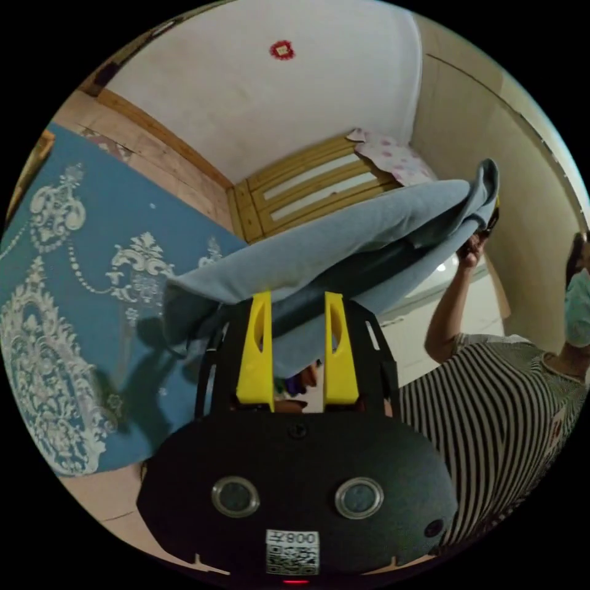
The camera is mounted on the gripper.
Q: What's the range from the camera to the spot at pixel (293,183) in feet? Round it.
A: Depth: 6 ft.
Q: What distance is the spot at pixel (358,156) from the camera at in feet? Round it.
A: Its depth is about 5 ft.
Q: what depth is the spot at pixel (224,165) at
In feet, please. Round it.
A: 5 ft, roughly.
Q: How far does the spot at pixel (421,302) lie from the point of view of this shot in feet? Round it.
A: 4 ft.
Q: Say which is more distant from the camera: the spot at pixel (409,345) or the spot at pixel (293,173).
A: The spot at pixel (293,173) is further.
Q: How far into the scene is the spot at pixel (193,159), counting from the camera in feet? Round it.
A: I'd estimate 4 ft.
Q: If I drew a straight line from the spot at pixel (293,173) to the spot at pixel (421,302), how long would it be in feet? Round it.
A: 6 ft or so.
